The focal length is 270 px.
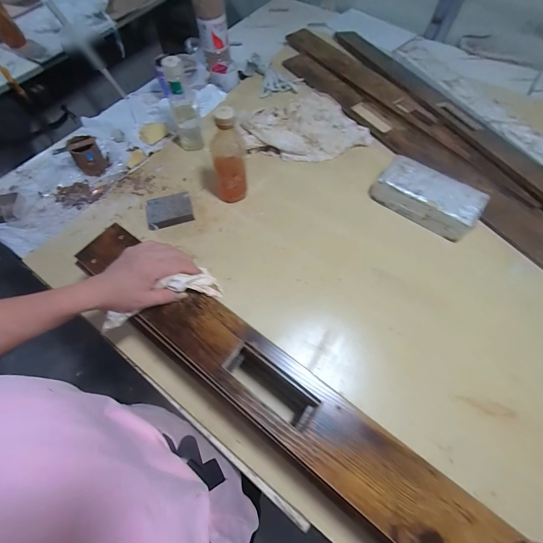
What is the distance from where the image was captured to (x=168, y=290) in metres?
0.384

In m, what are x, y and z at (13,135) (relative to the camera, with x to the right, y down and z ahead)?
(-0.983, -0.517, 0.970)

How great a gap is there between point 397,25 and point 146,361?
1.538 meters

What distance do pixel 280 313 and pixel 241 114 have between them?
54.0cm

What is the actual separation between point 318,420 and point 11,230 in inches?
29.94

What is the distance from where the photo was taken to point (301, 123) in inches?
29.11

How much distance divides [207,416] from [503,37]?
135.0 centimetres

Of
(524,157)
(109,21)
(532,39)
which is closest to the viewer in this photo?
(524,157)

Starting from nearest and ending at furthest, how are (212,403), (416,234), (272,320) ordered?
(212,403) → (272,320) → (416,234)

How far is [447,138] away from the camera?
26.89 inches

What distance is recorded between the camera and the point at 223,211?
61.8 cm

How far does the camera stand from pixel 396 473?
32.3 centimetres

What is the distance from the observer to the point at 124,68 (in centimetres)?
143.0

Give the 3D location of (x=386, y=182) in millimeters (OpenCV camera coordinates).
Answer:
(246, -193, 584)

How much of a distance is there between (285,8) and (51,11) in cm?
85.7

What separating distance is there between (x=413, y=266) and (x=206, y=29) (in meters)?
0.872

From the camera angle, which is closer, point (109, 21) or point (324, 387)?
point (324, 387)

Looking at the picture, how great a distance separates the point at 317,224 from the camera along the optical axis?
1.962 feet

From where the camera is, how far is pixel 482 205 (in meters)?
0.548

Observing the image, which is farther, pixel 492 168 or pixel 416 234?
pixel 492 168

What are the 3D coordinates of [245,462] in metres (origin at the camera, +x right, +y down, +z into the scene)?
(-0.042, 0.294, 0.433)

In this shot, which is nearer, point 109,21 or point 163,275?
point 163,275

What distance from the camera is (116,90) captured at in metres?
1.204
